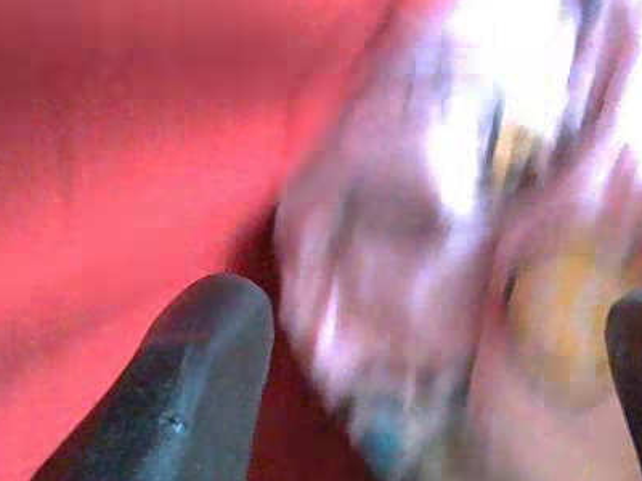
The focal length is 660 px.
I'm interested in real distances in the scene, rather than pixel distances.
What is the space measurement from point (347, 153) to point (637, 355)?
229mm

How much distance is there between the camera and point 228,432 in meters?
0.08

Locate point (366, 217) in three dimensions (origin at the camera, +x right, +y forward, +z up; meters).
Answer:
(0.022, 0.313, 0.011)

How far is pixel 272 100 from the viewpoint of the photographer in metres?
0.26

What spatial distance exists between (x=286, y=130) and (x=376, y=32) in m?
0.06

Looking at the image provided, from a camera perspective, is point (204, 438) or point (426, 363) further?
point (426, 363)

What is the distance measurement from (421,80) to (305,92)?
0.06m

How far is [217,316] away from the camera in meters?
0.09

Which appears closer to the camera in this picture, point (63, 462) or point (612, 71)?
point (63, 462)

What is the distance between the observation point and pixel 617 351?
0.10 m

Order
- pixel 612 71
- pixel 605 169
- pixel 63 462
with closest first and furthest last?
pixel 63 462, pixel 605 169, pixel 612 71

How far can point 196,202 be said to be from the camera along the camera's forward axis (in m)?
0.26

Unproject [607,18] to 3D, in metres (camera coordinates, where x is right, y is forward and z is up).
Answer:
(0.153, 0.337, 0.120)

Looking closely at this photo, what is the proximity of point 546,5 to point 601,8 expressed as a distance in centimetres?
4.0

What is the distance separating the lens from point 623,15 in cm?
33.6

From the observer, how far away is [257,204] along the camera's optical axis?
298 millimetres

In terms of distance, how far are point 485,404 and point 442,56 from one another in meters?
0.16

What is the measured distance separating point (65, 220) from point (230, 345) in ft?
0.50

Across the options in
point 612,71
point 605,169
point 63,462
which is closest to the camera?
point 63,462

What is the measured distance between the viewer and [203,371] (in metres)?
0.07

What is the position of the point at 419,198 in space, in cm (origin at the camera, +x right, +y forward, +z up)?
(4.6, 30.3, 2.0)

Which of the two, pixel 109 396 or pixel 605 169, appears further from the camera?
pixel 605 169

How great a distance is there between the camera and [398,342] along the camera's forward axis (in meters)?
0.31
